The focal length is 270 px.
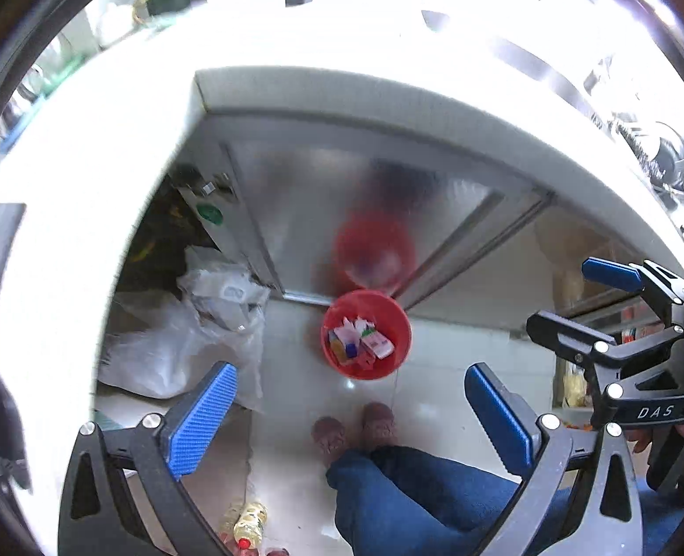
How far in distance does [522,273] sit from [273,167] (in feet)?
1.484

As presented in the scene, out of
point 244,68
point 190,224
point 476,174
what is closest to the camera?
point 244,68

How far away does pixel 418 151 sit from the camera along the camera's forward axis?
0.218m

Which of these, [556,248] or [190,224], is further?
[190,224]

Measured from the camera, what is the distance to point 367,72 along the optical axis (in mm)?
156

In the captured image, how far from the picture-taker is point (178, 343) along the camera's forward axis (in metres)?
0.405

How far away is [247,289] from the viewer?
61.7 centimetres

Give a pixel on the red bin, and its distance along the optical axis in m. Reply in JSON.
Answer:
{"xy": [367, 335], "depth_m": 0.767}

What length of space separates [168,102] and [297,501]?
3.440ft

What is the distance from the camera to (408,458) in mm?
534

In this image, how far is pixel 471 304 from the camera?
0.672 meters

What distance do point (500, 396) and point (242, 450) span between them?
855mm

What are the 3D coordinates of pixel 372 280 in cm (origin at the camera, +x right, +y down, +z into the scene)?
(6.8, 0.6, 59.1)

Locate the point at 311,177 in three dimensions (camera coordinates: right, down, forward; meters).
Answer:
(-0.034, -0.111, 0.283)

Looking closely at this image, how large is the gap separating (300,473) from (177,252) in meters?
0.766

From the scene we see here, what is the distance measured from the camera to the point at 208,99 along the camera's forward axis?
0.593ft

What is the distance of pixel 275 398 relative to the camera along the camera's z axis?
790 mm

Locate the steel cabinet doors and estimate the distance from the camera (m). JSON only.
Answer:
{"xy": [327, 200], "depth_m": 0.325}

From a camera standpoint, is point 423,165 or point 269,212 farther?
point 269,212
